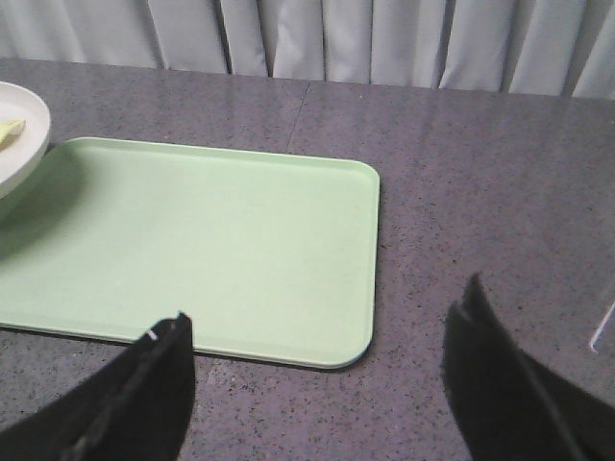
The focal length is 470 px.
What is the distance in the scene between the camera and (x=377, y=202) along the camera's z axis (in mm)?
487

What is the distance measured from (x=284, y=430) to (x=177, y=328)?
242 millimetres

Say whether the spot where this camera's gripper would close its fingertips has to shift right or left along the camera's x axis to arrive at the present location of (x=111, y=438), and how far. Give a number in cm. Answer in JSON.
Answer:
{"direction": "left", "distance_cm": 3.3}

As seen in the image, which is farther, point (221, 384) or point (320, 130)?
point (320, 130)

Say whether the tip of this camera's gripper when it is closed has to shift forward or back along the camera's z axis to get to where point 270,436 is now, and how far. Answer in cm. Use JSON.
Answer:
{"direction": "forward", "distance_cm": 19.7}

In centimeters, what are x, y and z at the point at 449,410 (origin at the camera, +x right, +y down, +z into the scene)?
(10.0, 13.2, 32.9)

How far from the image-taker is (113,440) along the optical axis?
76mm

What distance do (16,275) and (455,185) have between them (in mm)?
442

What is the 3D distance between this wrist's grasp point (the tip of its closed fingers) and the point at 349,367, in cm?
25.0

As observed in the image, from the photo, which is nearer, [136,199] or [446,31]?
[136,199]

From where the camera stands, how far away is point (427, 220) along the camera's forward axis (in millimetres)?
482

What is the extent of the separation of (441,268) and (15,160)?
1.411ft

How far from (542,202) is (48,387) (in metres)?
0.486

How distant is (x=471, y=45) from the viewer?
2.231 feet

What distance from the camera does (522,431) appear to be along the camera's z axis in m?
0.077

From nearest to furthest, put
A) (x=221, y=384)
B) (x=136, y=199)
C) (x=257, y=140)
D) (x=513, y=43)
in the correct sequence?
(x=221, y=384) < (x=136, y=199) < (x=257, y=140) < (x=513, y=43)

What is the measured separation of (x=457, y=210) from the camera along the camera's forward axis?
49.4 cm

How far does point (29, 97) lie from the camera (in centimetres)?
51.2

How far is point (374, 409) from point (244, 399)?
0.090 m

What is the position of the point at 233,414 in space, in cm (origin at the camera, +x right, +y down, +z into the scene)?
(-4.8, 13.3, 32.5)

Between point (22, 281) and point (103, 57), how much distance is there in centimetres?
49.3

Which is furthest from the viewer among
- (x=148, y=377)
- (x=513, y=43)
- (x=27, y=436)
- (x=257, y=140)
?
(x=513, y=43)

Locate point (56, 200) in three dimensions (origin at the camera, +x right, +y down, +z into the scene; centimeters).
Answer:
(-25.7, -2.0, 49.4)

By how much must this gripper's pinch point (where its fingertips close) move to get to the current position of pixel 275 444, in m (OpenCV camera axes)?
(-0.022, 0.114, 0.193)

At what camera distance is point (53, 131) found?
0.608 m

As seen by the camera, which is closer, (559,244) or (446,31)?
(559,244)

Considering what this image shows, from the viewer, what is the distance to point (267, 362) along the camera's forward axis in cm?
35.4
